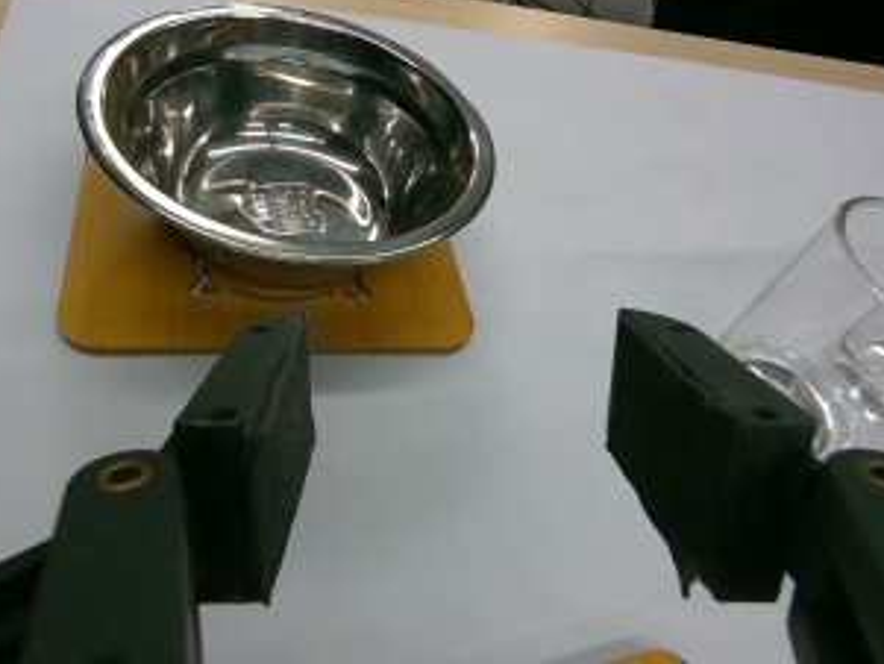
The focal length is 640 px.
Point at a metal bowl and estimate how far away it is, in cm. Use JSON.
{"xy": [295, 142], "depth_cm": 26.3}
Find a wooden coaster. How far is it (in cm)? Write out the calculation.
Position in the image: (136, 307)
Edge pixels: (68, 251), (470, 324)
Apparent span = sqrt((470 - 68)^2 + (324 - 251)^2) = 409 px
Actual span ≈ 14.2 cm
Distance from the camera = focal length * actual span / apparent span = 640 * 14.2 / 409 = 22.2 cm
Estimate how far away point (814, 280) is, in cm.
19.7
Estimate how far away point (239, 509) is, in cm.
7.2
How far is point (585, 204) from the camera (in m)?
0.31
